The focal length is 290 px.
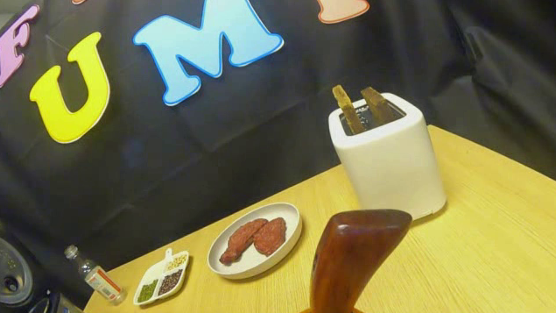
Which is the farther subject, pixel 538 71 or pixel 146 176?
pixel 146 176

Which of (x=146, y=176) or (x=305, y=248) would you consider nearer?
(x=305, y=248)

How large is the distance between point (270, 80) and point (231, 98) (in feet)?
0.410

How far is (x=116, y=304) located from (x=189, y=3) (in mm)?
977

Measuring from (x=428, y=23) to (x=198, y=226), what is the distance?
101.8cm

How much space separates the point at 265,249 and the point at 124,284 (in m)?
0.519

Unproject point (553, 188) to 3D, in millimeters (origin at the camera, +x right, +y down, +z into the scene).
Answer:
(370, 32, 243)

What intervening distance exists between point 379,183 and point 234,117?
21.73 inches

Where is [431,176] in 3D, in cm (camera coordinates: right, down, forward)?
(19.4, 2.5, 32.0)

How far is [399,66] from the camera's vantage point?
79.3cm

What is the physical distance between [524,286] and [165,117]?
87.7 centimetres

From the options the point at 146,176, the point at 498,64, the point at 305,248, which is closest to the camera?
the point at 305,248

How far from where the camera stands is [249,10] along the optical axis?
740 mm

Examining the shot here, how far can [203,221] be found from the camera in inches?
33.14

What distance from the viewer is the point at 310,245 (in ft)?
1.430

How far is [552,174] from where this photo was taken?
47.1 cm

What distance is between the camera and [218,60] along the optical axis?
761 millimetres

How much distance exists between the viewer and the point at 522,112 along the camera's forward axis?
53.3 cm

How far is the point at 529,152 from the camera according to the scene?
21.15 inches

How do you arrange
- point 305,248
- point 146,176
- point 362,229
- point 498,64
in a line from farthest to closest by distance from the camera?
point 146,176 → point 498,64 → point 305,248 → point 362,229

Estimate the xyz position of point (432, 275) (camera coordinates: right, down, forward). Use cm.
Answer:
(17.1, 15.0, 25.4)

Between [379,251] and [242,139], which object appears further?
[242,139]

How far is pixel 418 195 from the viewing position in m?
0.328
